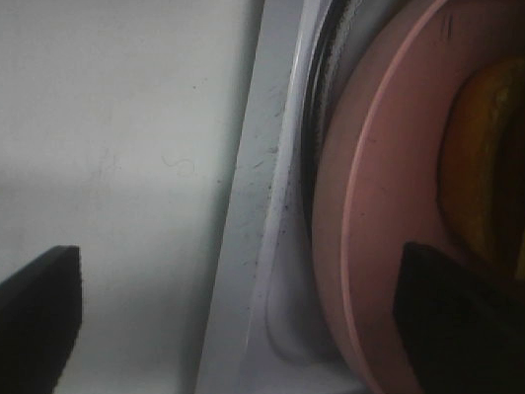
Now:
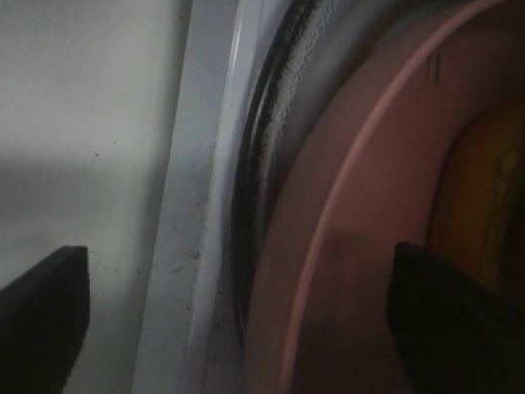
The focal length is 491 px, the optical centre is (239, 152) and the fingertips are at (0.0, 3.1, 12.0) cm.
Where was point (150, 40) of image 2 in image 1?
[233, 3]
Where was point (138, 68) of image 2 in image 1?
[224, 24]
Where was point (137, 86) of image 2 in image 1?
[223, 38]
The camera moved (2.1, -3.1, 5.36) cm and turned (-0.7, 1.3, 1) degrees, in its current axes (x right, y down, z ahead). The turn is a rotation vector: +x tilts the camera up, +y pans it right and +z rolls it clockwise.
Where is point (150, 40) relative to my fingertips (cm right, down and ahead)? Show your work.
In image 1: (233, 3)
Lens distortion: small
Without the rotation = (233, 3) rotated by (0.7, -1.3, -1) degrees = (219, -3)
Parallax in x = 219 - 150 = 69 px
Pixels from centre = 219 - 239 = -20 px
Depth = (focal length * move right - pixels from centre * move ahead) / parallax = (491 * 2.1 - (-20) * 5.36) / 69 = (1031.1 - (-107.2)) / 69 = 1138.3 / 69 = 16.5 cm
Right of the camera = (x - centre x) * depth / focal length = (150 - 239) * 16.5 / 491 = -3.0 cm
Down from the camera = (y - centre y) * depth / focal length = (40 - 152) * 16.5 / 491 = -3.8 cm
From the fingertips = (right, down, depth) - fingertips = (-3.0, -3.8, 16.5) - (0.0, 3.1, 12.0) = (-3.0, -6.9, 4.5) cm
Would the fingertips close on that exact spot? no
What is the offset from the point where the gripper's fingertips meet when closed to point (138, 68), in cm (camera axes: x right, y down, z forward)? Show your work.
In image 1: (224, 24)
Lens distortion: small
Without the rotation = (224, 24) rotated by (0.7, -1.3, -1) degrees = (210, 18)
Parallax in x = 210 - 138 = 72 px
Pixels from centre = 210 - 239 = -29 px
Depth = (focal length * move right - pixels from centre * move ahead) / parallax = (491 * 2.1 - (-29) * 5.36) / 72 = (1031.1 - (-155.44)) / 72 = 1186.54 / 72 = 16.5 cm
Right of the camera = (x - centre x) * depth / focal length = (138 - 239) * 16.5 / 491 = -3.4 cm
Down from the camera = (y - centre y) * depth / focal length = (68 - 152) * 16.5 / 491 = -2.8 cm
From the fingertips = (right, down, depth) - fingertips = (-3.4, -2.8, 16.5) - (0.0, 3.1, 12.0) = (-3.4, -5.9, 4.5) cm
Would the fingertips close on that exact spot? no
